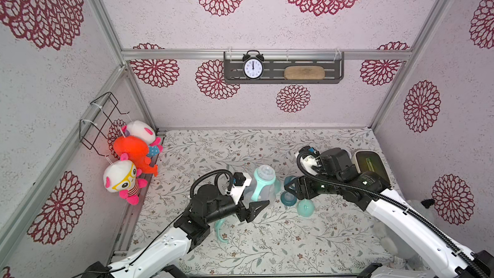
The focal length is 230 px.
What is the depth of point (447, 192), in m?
0.811
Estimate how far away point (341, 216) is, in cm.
93.2
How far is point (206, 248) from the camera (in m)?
0.853
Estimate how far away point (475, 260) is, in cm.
40.4
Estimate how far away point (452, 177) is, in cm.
79.7
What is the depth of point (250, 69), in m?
0.918
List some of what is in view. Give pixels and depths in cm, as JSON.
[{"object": "white plush red striped outfit", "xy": [122, 175], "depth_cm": 82.3}, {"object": "orange plush toy", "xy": [135, 147], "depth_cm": 90.8}, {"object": "wooden brush", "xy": [290, 72], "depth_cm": 92.2}, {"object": "black wire basket", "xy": [95, 130], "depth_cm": 77.1}, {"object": "black alarm clock", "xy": [253, 65], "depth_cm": 91.2}, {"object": "white plush blue polka-dot outfit", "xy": [140, 130], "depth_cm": 95.5}]
